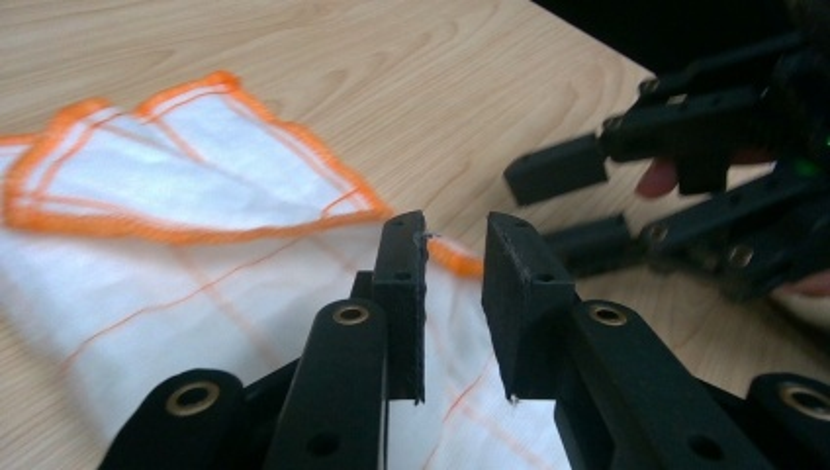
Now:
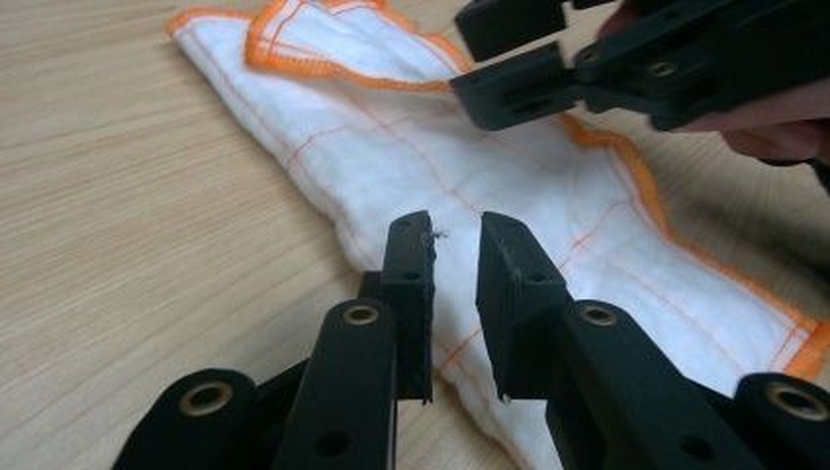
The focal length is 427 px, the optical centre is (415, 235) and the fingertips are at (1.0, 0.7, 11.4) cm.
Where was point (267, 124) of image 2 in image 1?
[31, 319]
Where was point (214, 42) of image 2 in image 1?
out of view
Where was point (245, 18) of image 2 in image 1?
[14, 145]
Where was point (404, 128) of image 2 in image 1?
[235, 283]
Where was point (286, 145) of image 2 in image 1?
[52, 355]
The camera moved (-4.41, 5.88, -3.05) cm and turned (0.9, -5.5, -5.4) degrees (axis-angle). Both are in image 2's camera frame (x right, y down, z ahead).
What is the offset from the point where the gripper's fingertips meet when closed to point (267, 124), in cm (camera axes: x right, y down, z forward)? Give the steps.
In image 1: (31, 319)
Lens distortion: small
With the camera's turn undone = (31, 319) rotated by (-0.9, 5.5, 5.4) degrees = (93, 287)
Parallax in x = 93 - 267 = -174 px
Pixels from centre = 93 - 415 = -322 px
Depth = (focal length * move right - pixels from centre * move ahead) / parallax = (427 * (-4.41) - (-322) * (-3.05)) / (-174) = (-1883.07 - 982.1) / (-174) = -2865.17 / (-174) = 16.5 cm
Right of the camera = (x - centre x) * depth / focal length = (267 - 415) * 16.5 / 427 = -5.7 cm
Down from the camera = (y - centre y) * depth / focal length = (124 - 235) * 16.5 / 427 = -4.3 cm
Offset = (right, down, depth) - fingertips = (-5.7, -4.3, 16.5) - (1.0, 0.7, 11.4) = (-6.7, -5.0, 5.1) cm
Between the fingers? no
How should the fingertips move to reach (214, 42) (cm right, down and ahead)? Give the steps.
In image 1: out of view, so can't triangulate
Depth by eye ≈ 18.2 cm
Right of the camera ≈ -8.7 cm
Down from the camera ≈ -8.3 cm
Offset = (right, down, depth) - fingertips = (-8.7, -8.3, 18.2) - (1.0, 0.7, 11.4) = (-9.7, -9.0, 6.8) cm
Between the fingers? no
